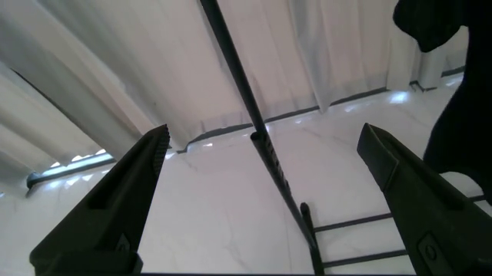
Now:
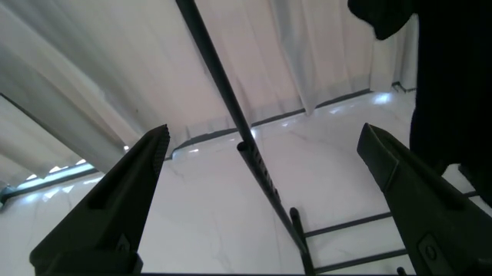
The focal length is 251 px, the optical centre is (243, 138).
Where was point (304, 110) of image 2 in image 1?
[318, 107]
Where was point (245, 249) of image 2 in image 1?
[255, 241]
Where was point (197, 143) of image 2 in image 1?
[212, 137]
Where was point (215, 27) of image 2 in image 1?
[232, 24]
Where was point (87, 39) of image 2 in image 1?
[110, 34]
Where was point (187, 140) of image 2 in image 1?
[201, 134]
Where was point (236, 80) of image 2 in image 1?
[251, 76]
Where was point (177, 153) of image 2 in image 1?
[191, 146]
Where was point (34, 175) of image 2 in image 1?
[58, 163]
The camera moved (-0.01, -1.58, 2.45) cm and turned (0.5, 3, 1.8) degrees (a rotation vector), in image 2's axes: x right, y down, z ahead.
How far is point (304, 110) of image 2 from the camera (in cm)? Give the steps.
In image 1: (318, 107)
Lens distortion: small
Corrected for the turn = (318, 107) rotated by (-0.5, -3, -1.8) degrees = (303, 108)
Shift in y = 108 - 110 = -2 px, too small to triangulate
Depth by eye ≈ 147.4 cm
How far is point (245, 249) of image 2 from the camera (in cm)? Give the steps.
In image 1: (255, 241)
Lens distortion: small
Corrected for the turn = (255, 241) rotated by (-0.5, -3, -1.8) degrees = (245, 243)
Shift in y = 243 - 249 = -6 px, too small to triangulate
Depth by eye ≈ 109.8 cm
